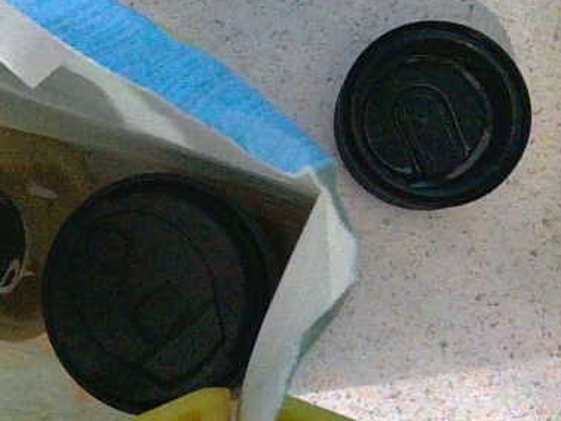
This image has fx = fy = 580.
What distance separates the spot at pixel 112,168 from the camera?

11.1 inches

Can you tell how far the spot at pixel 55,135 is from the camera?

11.0 inches

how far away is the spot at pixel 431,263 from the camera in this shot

12.6 inches

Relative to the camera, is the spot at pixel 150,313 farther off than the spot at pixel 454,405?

no

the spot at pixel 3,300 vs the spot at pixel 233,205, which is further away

the spot at pixel 3,300

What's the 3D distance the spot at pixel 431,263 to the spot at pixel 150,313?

6.8 inches

